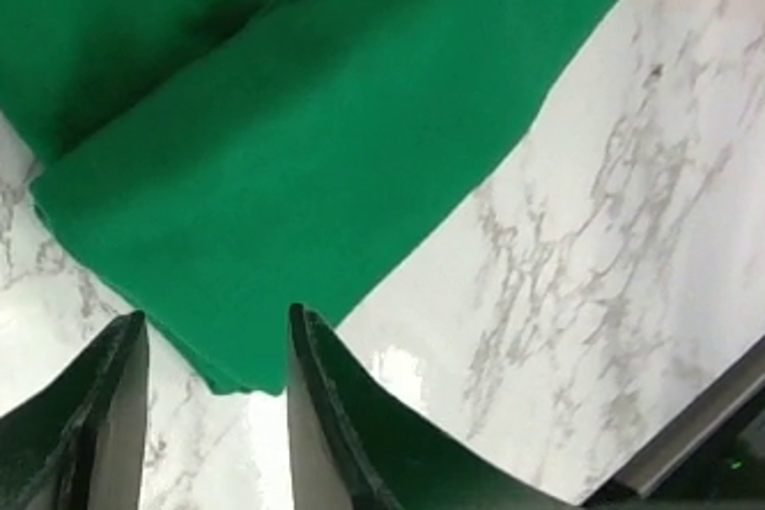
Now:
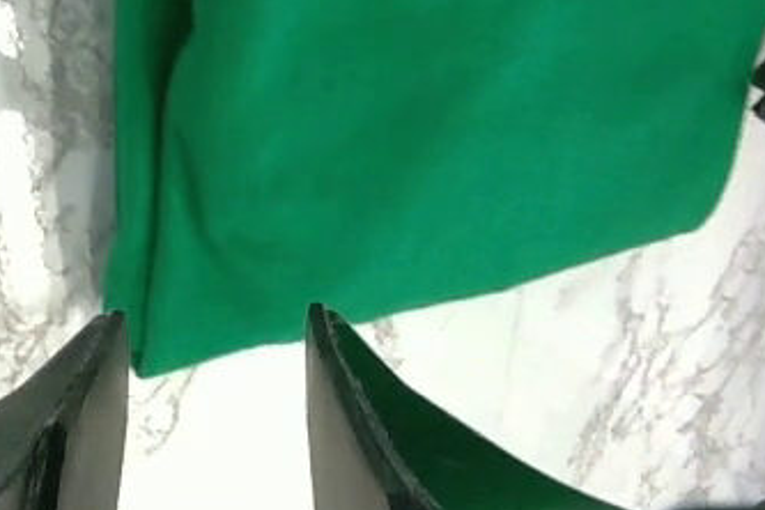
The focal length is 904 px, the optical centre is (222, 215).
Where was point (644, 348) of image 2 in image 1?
[524, 262]
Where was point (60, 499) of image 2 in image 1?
on the gripper
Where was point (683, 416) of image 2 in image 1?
[587, 326]
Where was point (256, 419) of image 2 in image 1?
hidden
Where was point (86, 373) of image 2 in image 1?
on the gripper
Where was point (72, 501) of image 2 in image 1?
on the gripper
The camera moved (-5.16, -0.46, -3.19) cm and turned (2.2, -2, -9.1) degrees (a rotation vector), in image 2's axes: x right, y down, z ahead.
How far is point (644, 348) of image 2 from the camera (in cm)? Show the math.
Match in image 1: (524, 262)
Lens distortion: small
Without the rotation = (524, 262) rotated by (-2.2, 2, 9.1) degrees = (546, 348)
Parallax in x = 546 - 644 = -98 px
Pixels from centre = 546 - 222 = 324 px
Depth = (focal length * move right - pixels from centre * move ahead) / parallax = (904 * (-5.16) - 324 * (-3.19)) / (-98) = (-4664.64 - (-1033.56)) / (-98) = -3631.08 / (-98) = 37.1 cm
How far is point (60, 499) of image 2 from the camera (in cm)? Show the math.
Match in image 1: it moves with the camera, so can't triangulate
Depth: about 8.7 cm
